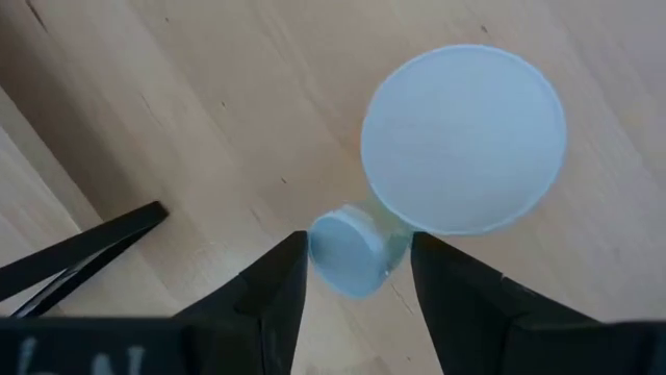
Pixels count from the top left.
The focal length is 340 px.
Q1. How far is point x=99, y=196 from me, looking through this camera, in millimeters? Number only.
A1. 200

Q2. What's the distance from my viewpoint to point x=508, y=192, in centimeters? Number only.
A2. 7.7

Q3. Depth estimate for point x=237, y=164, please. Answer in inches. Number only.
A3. 6.7

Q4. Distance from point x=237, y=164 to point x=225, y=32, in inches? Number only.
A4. 2.4

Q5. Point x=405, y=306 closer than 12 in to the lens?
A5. Yes

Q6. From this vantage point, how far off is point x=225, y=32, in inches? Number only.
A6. 6.1

